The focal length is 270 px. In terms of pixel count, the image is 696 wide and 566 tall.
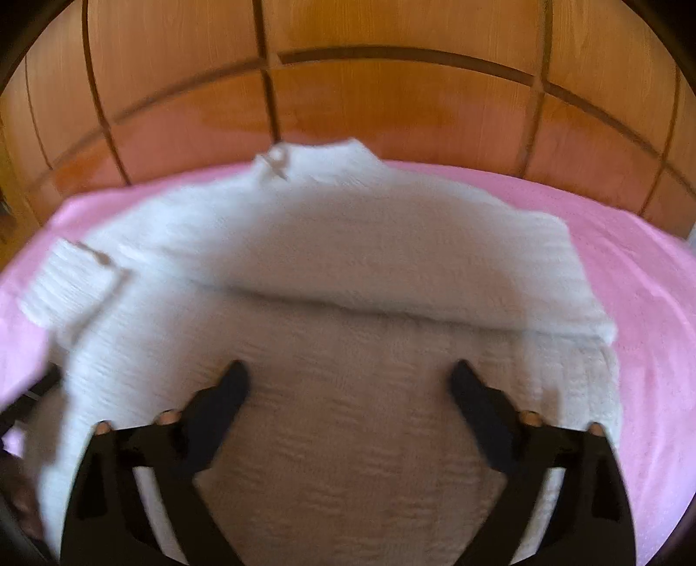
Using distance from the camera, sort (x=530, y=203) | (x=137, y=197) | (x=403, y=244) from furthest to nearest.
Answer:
(x=137, y=197), (x=530, y=203), (x=403, y=244)

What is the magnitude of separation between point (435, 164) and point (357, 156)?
0.168 m

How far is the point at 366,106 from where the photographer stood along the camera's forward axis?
1.031ft

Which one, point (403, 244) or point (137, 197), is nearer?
point (403, 244)

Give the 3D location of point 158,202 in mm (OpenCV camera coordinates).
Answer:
(-222, -103, 247)

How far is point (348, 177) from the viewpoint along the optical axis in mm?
248

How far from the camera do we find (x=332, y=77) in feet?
0.937

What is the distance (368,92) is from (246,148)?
218 millimetres

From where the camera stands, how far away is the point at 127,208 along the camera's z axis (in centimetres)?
31.7

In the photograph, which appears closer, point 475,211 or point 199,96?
point 475,211

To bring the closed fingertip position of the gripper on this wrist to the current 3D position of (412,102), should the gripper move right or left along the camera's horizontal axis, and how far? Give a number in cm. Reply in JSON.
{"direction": "right", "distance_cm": 9.3}

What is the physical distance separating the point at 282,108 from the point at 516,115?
0.352 metres

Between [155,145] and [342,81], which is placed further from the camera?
[155,145]

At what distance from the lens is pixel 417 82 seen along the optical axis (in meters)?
0.276

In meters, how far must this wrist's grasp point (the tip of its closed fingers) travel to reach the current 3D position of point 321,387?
0.022

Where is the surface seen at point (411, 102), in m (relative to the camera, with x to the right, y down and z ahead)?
(0.093, -0.262, 0.300)

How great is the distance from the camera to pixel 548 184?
1.105 ft

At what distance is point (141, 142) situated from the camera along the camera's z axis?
1.153ft

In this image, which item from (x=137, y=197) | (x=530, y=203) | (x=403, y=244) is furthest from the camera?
(x=137, y=197)

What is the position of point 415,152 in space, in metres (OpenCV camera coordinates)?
(0.105, -0.208, 0.358)

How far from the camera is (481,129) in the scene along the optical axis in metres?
0.307

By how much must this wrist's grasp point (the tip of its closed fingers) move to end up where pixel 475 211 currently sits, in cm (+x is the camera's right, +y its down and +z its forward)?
(10.9, -10.3, 7.2)

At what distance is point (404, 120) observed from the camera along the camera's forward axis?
0.323m

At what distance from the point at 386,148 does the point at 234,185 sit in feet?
0.769

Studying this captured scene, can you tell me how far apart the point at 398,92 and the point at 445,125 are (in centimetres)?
8.3

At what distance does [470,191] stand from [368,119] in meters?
0.203
